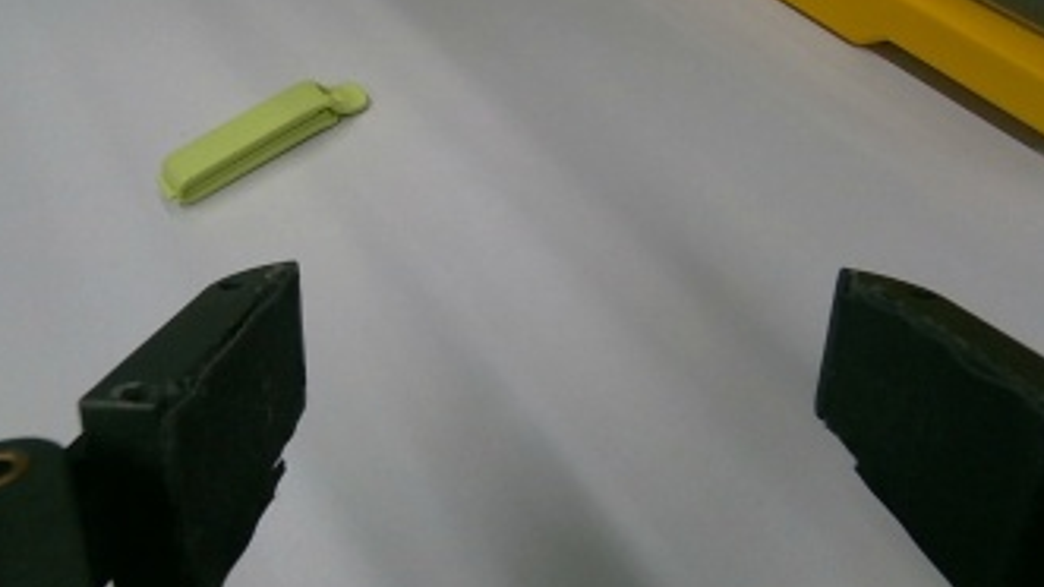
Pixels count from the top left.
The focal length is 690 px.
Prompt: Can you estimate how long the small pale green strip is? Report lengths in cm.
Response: 6.7 cm

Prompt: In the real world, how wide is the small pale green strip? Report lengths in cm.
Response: 1.6 cm

